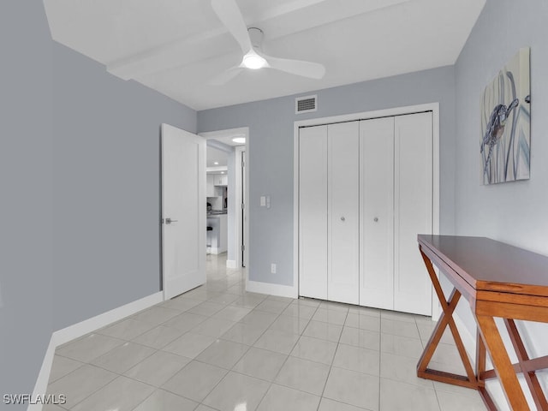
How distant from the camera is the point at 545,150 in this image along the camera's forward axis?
111 cm

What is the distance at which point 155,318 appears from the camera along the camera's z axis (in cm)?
270

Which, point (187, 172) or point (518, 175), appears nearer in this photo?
point (518, 175)

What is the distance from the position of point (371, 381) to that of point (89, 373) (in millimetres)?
1932

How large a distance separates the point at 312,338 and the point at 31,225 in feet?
7.24

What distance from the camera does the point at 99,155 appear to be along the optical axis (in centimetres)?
248

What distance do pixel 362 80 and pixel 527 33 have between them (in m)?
1.70

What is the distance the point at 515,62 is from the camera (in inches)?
50.9

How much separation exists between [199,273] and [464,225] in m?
3.20

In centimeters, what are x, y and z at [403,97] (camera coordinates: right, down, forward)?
(136, -114, 271)

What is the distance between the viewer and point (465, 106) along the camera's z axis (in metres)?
2.20

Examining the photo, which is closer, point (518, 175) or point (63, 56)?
point (518, 175)

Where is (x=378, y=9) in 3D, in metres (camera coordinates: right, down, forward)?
(0.73, -1.36, 1.80)

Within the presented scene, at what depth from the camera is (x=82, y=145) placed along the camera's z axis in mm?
2330

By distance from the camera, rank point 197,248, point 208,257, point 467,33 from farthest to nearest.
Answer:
point 208,257
point 197,248
point 467,33

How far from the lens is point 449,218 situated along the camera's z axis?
255 centimetres

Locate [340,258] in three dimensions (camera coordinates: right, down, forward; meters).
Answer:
(0.78, 0.62, 3.03)

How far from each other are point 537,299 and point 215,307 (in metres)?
2.82

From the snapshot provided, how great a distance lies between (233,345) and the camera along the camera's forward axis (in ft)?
7.11

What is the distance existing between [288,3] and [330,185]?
1824 mm

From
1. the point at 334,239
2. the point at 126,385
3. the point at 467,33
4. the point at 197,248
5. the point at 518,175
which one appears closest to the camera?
the point at 518,175

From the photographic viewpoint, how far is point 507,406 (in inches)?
58.9

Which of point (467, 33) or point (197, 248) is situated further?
point (197, 248)
